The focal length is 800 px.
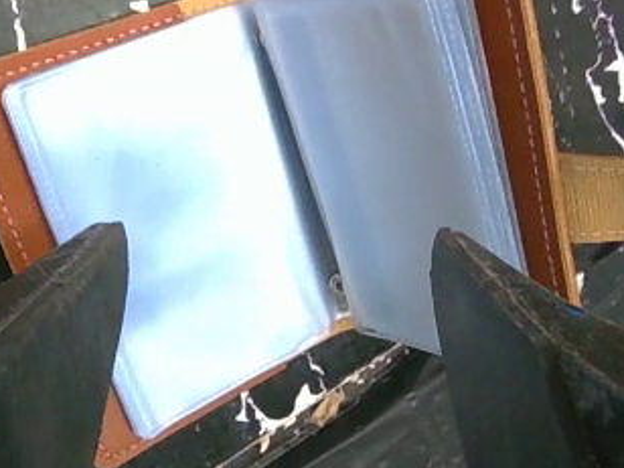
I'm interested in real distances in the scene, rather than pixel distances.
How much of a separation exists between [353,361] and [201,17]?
11.5cm

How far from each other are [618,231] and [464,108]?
4.0cm

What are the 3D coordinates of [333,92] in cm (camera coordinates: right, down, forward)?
(0.5, -3.3, 18.0)

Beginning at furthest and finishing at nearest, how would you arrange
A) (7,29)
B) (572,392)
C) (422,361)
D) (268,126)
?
(422,361)
(268,126)
(7,29)
(572,392)

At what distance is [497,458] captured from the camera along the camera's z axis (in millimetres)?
110

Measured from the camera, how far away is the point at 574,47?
253mm

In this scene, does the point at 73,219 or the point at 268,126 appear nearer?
the point at 73,219

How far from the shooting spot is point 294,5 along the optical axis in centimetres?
17.6

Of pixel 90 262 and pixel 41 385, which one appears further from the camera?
pixel 90 262

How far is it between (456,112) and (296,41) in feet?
0.14

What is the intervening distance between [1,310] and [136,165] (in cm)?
8.2

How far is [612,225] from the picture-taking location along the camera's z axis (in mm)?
161

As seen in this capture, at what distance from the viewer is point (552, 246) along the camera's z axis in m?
0.17

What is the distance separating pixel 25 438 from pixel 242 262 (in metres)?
0.10

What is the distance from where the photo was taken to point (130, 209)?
0.575 ft

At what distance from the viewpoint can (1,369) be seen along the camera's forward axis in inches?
3.39

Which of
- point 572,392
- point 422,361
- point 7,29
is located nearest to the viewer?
point 572,392

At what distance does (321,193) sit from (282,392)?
0.217ft

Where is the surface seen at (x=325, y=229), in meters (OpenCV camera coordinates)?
(0.003, -0.001, 0.211)

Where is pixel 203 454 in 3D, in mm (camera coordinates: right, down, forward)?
(-31, 61, 229)

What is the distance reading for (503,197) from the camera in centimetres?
16.5

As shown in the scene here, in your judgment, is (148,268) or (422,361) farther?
(422,361)

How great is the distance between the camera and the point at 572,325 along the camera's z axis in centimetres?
9.8
